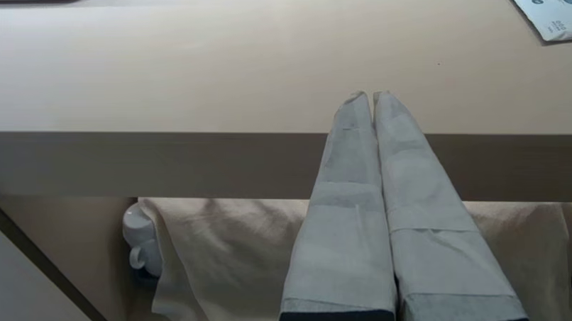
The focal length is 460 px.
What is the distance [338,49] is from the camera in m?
0.455

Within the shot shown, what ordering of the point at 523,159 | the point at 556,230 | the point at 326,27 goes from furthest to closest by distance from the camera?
the point at 556,230 > the point at 326,27 > the point at 523,159

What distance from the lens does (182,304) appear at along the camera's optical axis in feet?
2.646

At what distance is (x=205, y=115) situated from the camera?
1.349 ft

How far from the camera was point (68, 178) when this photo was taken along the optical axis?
1.565 ft

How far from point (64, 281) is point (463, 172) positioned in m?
0.550

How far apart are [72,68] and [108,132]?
0.385 ft

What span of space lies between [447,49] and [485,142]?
0.121 m

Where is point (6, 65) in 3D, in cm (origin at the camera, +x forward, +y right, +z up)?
(49.8, -28.7, 9.9)

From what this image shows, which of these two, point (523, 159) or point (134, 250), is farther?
point (134, 250)

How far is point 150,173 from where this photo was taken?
448 millimetres

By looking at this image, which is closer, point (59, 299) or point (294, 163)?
point (294, 163)

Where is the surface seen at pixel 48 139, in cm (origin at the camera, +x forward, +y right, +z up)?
(42.9, -20.9, 1.9)

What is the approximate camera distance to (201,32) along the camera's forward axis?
1.647 feet

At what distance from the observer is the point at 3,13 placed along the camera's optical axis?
22.64 inches

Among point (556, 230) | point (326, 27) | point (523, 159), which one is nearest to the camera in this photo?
point (523, 159)

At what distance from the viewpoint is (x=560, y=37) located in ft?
1.397

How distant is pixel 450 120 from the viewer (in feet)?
1.222

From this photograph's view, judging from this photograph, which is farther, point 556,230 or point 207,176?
point 556,230

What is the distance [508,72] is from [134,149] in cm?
34.8

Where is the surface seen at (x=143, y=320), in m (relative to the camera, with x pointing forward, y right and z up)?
(0.826, -0.240, -0.272)

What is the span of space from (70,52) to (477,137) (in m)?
0.418

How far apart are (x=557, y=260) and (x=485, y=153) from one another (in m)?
0.391
